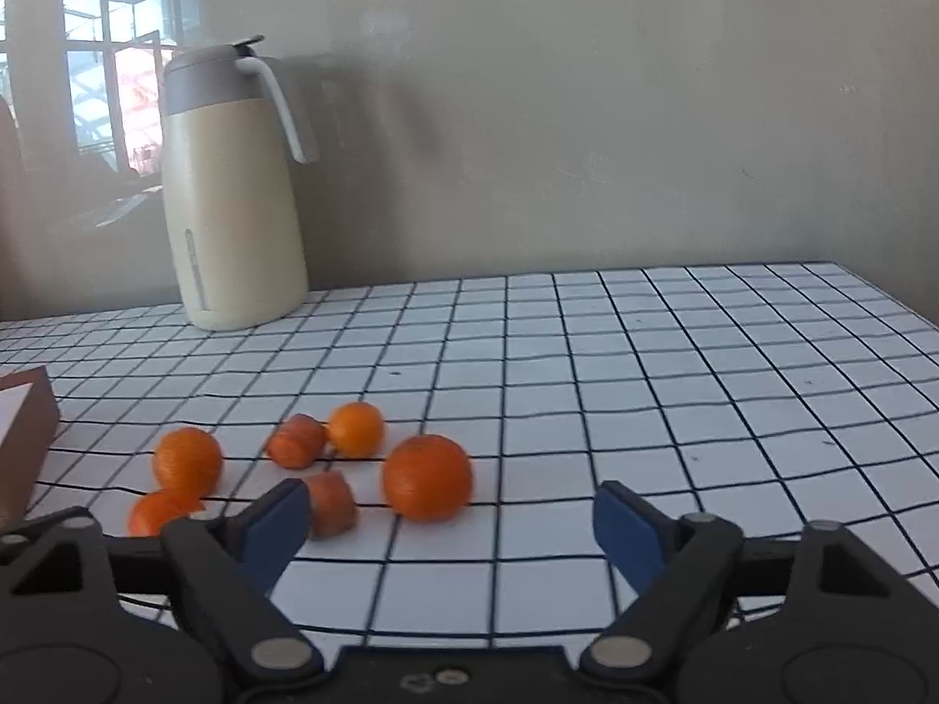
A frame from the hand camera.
**Would the left-right distance between the cream thermos jug and the orange at 426,475 start shrinking if the cream thermos jug rolled toward the right of the picture?**
yes

**As a diptych made by cutting this image in two, which panel omits the mottled orange-brown fruit at 186,461, left or right?**
right

**For someone facing the lens head-on, which arm, left or right, would have to reach across their body to touch the cream thermos jug?**
left

**Rotate this image 180 degrees: would the cream thermos jug then appear lower than the mottled orange-brown fruit at 186,461?**
yes

**If the left arm grips the cream thermos jug across its width and the right arm grips the orange at 426,475 the same way, which arm's gripper is open wider, left arm or right arm?**
left arm

**If the orange at 426,475 were spun around to face directly toward the mottled orange-brown fruit at 186,461, which side of the picture would it be facing, right or left?**
left

